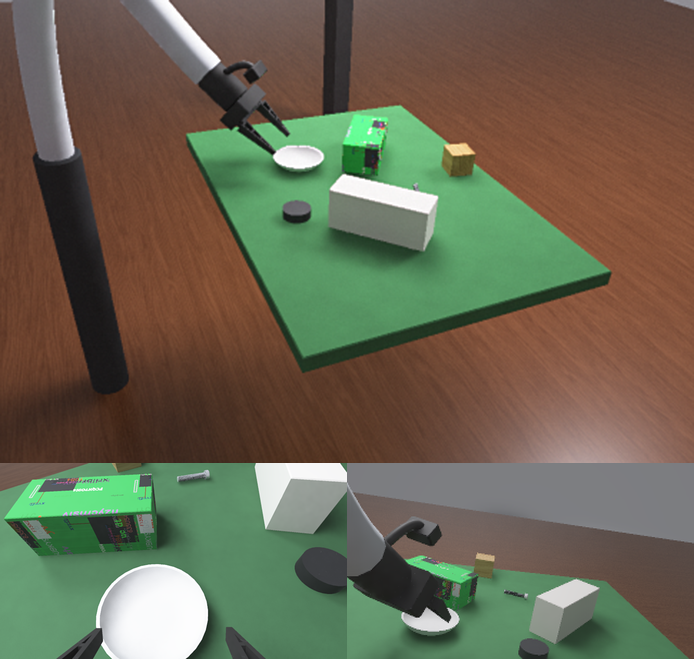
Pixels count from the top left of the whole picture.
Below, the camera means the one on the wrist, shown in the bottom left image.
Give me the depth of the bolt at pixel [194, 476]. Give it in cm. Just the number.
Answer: 33.1
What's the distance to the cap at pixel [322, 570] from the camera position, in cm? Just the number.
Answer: 20.0
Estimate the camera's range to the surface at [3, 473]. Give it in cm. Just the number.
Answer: 162.9
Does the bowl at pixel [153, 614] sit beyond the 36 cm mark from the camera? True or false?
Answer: false
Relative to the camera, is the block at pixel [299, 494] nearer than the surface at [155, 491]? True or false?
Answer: true
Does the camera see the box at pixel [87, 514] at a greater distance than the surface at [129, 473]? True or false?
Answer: false
